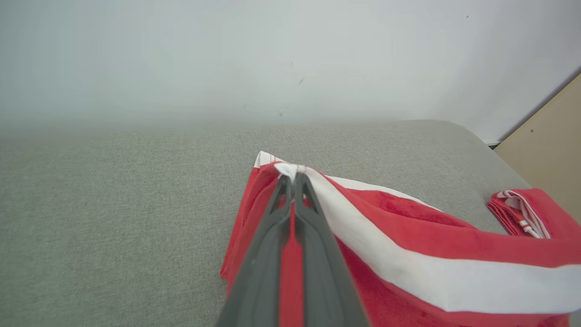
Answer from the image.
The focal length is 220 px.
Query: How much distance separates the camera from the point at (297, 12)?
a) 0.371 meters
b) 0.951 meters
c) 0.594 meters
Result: a
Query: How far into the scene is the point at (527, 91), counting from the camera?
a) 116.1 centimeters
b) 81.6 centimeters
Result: b
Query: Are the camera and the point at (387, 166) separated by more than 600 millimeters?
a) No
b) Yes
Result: a
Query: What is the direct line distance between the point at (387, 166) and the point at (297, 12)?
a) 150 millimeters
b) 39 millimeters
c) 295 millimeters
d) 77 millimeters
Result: c
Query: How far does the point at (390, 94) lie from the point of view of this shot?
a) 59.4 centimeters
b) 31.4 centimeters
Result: a
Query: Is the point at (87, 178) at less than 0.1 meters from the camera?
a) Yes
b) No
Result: b
